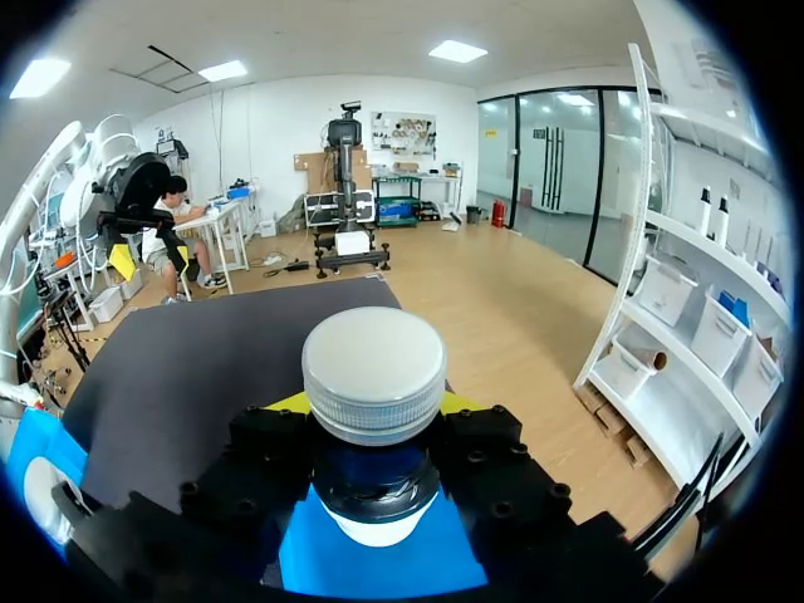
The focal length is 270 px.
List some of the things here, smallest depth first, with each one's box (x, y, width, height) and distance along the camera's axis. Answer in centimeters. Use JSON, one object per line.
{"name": "white desk", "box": [173, 202, 76, 92], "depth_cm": 250.6}
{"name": "cardboard box", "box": [294, 148, 78, 45], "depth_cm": 343.0}
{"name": "white plastic bin", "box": [259, 220, 17, 17], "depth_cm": 349.8}
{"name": "tool pegboard", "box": [372, 112, 64, 44], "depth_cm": 368.4}
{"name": "red fire extinguisher", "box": [491, 200, 15, 27], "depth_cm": 376.2}
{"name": "black trash can", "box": [466, 206, 16, 18], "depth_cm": 389.5}

